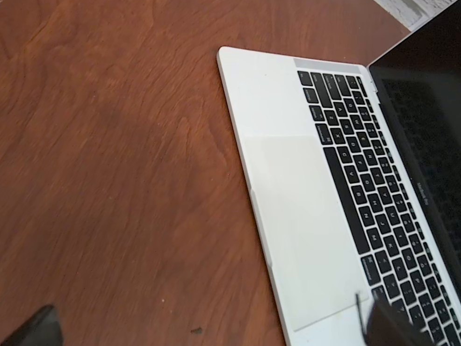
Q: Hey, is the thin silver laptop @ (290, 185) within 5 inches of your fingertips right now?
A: no
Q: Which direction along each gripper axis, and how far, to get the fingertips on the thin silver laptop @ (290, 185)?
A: right: 2.3 inches / down: 2.5 inches / forward: 5.8 inches
